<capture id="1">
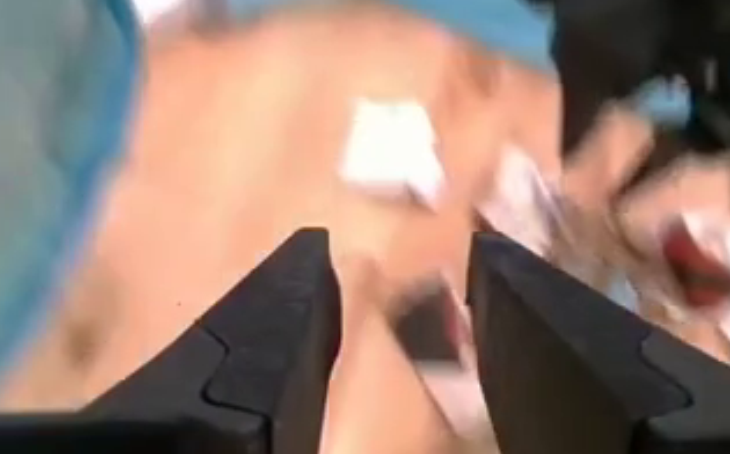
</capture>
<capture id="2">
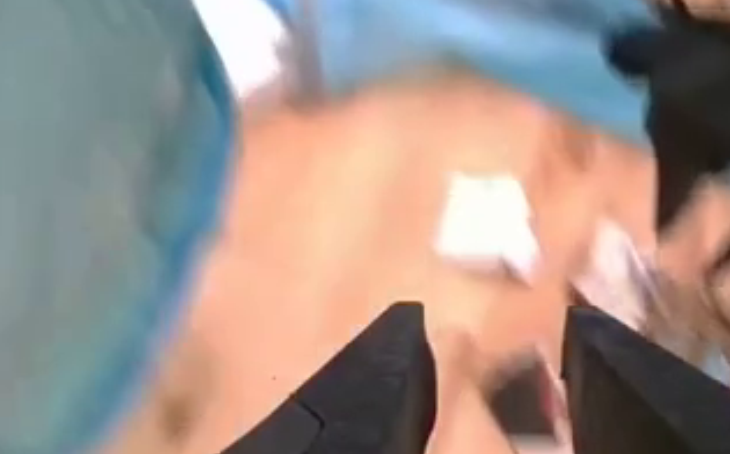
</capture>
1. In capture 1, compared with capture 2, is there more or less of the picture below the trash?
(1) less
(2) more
(2)
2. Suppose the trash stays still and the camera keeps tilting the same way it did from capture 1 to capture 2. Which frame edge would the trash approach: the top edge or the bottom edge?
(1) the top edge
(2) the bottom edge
(2)
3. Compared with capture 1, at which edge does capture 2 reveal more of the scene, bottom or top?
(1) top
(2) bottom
(1)
